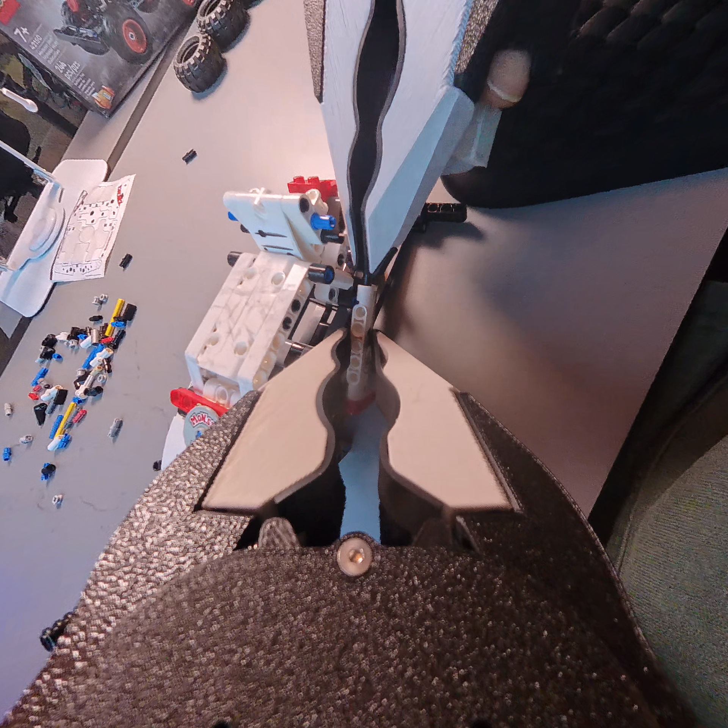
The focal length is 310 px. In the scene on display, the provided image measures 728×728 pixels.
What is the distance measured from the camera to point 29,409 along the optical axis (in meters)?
0.339

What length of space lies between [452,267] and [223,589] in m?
0.181

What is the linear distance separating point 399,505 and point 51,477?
387 mm

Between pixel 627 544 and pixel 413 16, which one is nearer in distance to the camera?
pixel 413 16

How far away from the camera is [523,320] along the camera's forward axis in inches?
6.37

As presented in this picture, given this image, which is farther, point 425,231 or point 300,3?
point 300,3

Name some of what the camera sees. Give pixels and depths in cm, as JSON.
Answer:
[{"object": "white model", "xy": [252, 315], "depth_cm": 12.3}, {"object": "white beam", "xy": [356, 350], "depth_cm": 14.1}]

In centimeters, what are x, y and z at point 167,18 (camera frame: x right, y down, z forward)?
(-25.3, -44.5, 39.2)

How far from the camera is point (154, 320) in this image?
28.8 cm

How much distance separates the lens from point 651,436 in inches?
5.17

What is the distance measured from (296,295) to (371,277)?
0.034 meters

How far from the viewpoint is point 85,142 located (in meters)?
0.451

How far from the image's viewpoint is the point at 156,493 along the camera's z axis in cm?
6.6

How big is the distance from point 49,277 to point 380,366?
1.595 feet

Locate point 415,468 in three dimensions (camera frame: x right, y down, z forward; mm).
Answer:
(12, 25, 72)

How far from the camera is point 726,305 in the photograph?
5.15 inches

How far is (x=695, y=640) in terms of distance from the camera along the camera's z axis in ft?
0.298

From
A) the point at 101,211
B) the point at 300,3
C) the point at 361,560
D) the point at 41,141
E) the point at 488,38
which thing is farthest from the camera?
the point at 41,141
